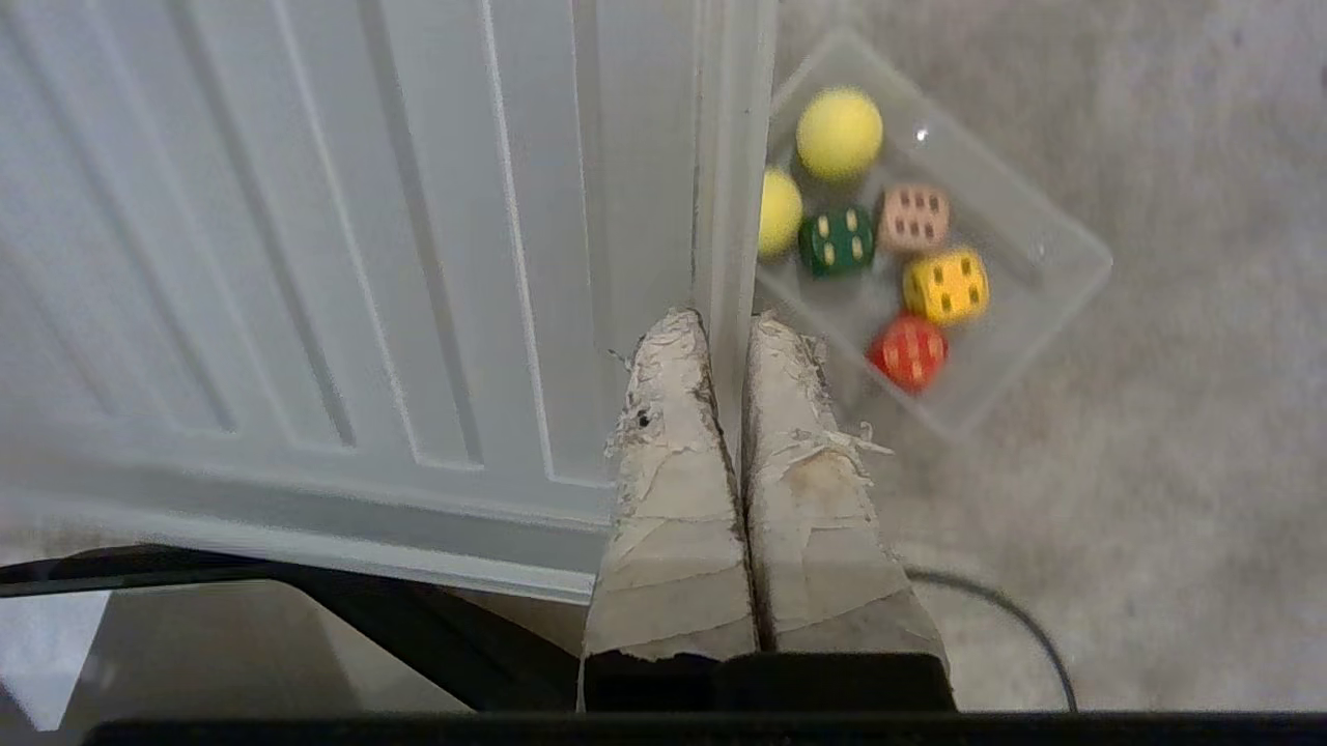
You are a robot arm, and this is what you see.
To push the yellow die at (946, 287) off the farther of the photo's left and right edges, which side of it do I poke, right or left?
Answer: Right.
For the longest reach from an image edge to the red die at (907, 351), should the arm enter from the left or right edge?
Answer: Left.
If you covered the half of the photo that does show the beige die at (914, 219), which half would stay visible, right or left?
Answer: Left.
